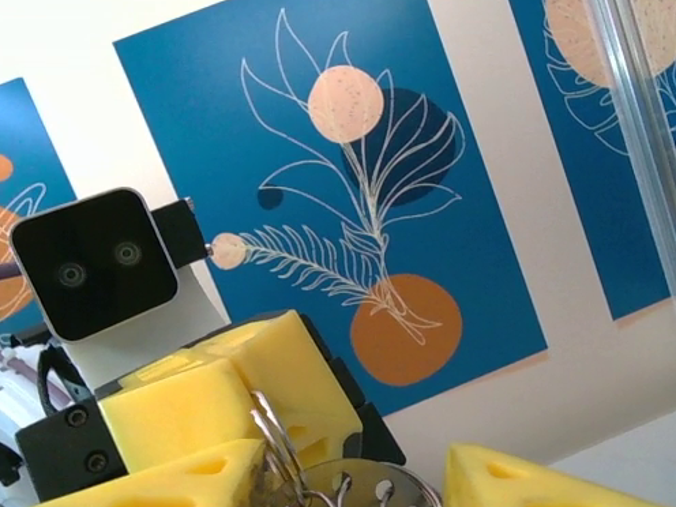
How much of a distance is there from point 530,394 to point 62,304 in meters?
0.747

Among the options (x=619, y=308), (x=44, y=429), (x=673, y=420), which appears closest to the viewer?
(x=44, y=429)

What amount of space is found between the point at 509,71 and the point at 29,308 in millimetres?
736

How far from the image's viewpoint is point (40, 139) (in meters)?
0.711

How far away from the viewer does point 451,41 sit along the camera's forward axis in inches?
29.22

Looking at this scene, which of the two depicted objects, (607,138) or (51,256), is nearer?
(51,256)

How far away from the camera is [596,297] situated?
78.2 centimetres

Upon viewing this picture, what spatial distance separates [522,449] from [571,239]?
1.055 feet

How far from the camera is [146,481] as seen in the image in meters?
0.073

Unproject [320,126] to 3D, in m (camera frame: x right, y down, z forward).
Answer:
(-0.023, -0.173, 0.737)

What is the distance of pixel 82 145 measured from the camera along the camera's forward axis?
716 mm

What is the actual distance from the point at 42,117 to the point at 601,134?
76.6 centimetres

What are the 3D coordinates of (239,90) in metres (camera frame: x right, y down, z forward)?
(-0.132, -0.217, 0.726)

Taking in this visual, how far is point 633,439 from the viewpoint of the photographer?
0.707 meters

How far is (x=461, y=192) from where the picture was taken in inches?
29.79

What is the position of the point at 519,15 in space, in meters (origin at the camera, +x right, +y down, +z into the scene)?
(0.252, -0.329, 0.745)

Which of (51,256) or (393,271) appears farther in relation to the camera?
(393,271)

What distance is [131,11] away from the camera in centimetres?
71.0

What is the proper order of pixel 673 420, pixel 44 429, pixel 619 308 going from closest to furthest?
pixel 44 429
pixel 673 420
pixel 619 308

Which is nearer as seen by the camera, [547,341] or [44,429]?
[44,429]

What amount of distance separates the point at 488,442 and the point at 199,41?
0.696 m

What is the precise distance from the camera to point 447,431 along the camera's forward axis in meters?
0.775

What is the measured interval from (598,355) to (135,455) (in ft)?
2.678
